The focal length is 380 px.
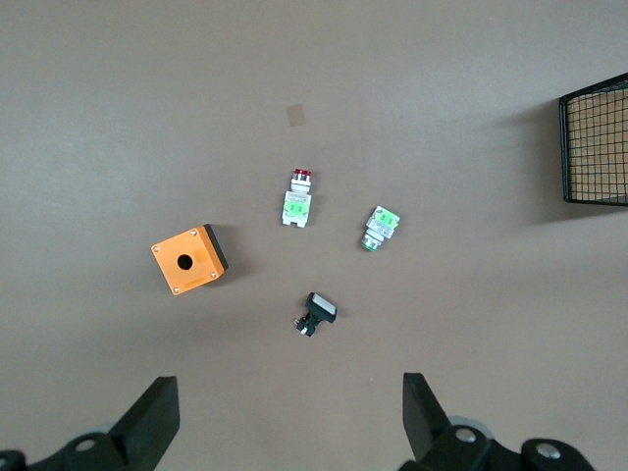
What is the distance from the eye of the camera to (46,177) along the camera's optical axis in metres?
0.571

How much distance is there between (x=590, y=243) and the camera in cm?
58.8

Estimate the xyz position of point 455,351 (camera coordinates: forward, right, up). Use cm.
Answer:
(61.4, 22.5, -18.2)

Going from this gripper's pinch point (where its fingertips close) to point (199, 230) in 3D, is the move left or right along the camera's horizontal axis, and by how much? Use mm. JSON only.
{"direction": "left", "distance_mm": 152}

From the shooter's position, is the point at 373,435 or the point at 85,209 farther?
the point at 373,435

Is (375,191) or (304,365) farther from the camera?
(304,365)

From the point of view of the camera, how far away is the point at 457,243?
1.929 ft

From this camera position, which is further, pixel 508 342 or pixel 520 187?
pixel 508 342

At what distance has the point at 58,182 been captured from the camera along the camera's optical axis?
572mm

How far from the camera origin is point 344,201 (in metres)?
0.578

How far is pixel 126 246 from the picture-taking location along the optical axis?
587 millimetres

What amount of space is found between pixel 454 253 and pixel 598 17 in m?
0.390

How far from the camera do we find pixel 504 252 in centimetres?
59.0

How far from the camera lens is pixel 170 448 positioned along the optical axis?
641 mm

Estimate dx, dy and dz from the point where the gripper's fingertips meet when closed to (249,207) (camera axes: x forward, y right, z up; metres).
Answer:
(0.415, -0.092, 0.111)

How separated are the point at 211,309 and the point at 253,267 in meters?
0.097

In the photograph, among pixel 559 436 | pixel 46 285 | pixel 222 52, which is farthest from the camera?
pixel 559 436

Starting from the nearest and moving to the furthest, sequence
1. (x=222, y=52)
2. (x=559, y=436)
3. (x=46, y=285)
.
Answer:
(x=222, y=52), (x=46, y=285), (x=559, y=436)

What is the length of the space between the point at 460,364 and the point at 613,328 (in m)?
0.253

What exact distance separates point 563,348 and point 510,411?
5.34 inches

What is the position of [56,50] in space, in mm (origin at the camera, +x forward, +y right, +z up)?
(544, -376, 273)

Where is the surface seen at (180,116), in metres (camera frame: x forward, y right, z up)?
(0.559, -0.202, 0.182)

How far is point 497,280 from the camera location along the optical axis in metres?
0.597

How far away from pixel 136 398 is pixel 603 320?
0.773m

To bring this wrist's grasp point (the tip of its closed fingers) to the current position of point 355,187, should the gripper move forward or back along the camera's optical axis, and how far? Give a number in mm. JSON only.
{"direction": "forward", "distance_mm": 411}

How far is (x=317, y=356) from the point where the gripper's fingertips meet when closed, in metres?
0.469

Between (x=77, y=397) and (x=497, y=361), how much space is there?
69.7 centimetres
